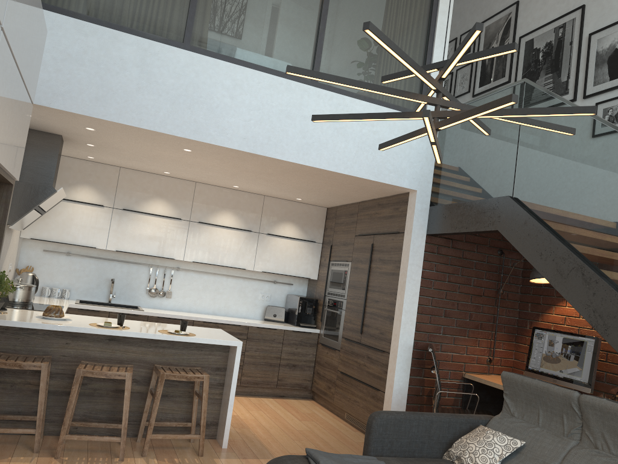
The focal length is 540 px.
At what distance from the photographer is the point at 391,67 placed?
506 cm

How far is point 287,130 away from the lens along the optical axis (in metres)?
4.59

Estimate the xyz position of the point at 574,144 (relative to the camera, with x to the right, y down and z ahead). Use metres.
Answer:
(1.82, -0.60, 3.67)

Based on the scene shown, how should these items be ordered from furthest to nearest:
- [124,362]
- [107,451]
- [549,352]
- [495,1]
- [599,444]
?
[495,1] > [549,352] > [124,362] > [107,451] > [599,444]

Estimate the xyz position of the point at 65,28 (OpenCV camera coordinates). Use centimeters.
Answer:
(-180, -151, 396)

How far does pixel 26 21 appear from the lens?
2131 mm

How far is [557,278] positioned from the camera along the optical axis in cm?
357

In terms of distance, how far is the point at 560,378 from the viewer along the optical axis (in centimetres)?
462

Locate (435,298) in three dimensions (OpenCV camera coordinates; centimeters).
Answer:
(120, 64, 510)

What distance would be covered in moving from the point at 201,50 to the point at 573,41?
3.67m

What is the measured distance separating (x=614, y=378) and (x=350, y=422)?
2512 millimetres

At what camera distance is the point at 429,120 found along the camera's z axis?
1792mm

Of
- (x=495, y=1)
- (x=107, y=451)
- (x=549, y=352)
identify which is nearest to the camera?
(x=107, y=451)

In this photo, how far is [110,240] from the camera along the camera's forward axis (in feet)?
19.6

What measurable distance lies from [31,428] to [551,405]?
3.42m

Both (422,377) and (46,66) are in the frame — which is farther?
(422,377)

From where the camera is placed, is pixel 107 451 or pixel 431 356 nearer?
pixel 107 451

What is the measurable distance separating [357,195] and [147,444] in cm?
319

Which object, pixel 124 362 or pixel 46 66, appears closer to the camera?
pixel 46 66

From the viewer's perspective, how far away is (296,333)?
647 cm

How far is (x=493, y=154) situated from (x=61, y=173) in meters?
4.43

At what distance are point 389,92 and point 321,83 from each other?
2.85 metres

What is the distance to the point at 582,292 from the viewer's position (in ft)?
11.1
